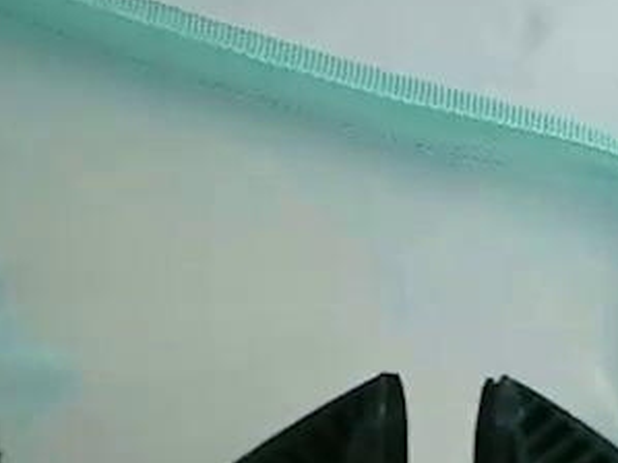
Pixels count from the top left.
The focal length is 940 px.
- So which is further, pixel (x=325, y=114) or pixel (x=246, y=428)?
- pixel (x=325, y=114)
